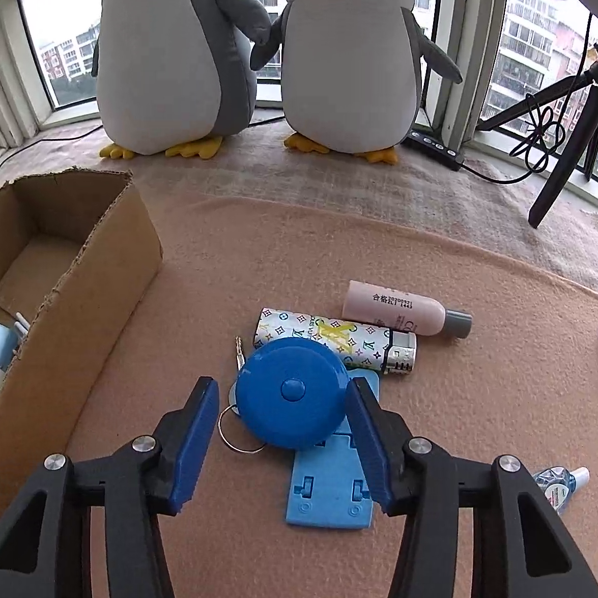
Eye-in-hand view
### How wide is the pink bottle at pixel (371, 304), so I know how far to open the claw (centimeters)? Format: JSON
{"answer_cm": 2.0}

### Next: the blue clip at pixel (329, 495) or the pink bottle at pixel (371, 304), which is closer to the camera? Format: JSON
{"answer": "blue clip"}

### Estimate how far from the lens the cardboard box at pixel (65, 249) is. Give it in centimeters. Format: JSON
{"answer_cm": 20.3}

